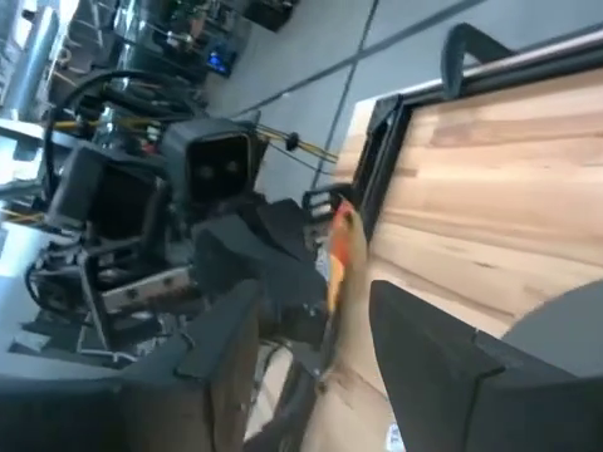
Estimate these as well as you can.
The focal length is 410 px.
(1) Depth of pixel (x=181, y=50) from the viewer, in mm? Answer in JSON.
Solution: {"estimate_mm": 5278}
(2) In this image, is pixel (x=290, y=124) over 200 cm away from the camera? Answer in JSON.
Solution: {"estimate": true}
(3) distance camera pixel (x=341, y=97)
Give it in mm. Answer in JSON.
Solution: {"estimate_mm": 2914}
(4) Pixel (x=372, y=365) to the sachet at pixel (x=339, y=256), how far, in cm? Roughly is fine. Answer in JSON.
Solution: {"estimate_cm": 41}
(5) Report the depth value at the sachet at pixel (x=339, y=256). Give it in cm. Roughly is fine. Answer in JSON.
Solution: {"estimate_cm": 16}
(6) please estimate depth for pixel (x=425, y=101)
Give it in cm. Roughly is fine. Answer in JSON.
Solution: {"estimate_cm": 59}
